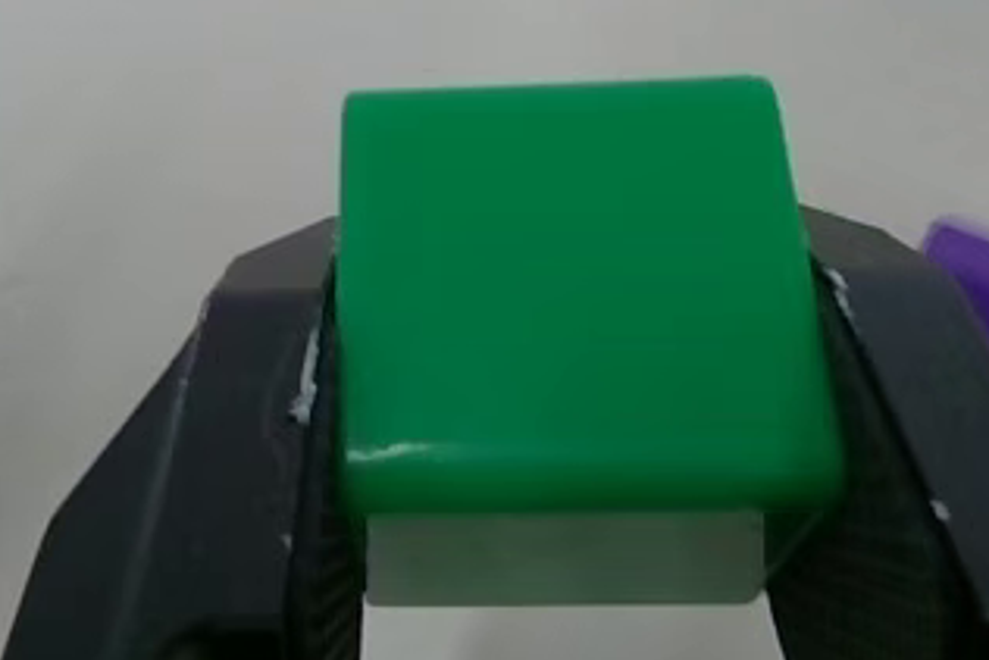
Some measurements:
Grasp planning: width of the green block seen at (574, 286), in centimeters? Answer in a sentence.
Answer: Edge to edge, the green block seen at (574, 286) spans 2.8 centimeters.
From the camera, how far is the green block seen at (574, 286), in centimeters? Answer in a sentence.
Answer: The range from the camera to the green block seen at (574, 286) is 7.4 centimeters.
